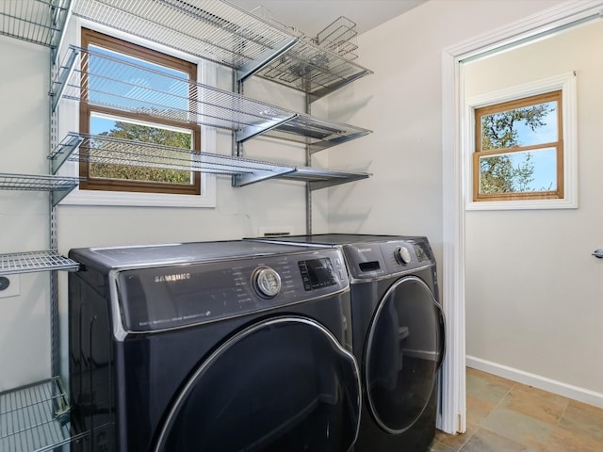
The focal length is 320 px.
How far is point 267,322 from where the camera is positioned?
81cm

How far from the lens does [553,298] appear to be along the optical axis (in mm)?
2172

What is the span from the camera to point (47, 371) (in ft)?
4.04

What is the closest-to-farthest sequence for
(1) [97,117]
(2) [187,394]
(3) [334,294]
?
(2) [187,394], (3) [334,294], (1) [97,117]

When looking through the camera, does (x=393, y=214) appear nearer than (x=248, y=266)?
No

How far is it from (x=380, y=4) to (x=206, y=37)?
3.22 feet

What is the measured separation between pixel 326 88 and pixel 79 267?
5.89 feet

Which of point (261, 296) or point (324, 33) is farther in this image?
point (324, 33)

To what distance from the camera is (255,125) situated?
65.5 inches

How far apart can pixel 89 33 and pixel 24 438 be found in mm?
1570

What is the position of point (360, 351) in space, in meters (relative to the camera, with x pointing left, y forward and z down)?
(-0.21, 1.14, 0.45)

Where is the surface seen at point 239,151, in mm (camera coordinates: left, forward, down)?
(356, 1839, -433)

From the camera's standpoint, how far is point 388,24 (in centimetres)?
196

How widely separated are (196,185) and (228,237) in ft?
1.10

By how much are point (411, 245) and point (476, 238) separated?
1.37 meters

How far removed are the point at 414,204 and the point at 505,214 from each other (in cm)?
102

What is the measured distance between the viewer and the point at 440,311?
1.55 meters

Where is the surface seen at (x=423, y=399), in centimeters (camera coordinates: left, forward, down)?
(-55, 144, 79)

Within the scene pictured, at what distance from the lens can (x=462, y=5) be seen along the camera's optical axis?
1.65 m

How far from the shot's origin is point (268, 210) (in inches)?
78.2

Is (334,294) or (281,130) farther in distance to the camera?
(281,130)

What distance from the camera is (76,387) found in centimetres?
100

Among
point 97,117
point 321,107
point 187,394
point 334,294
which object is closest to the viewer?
point 187,394
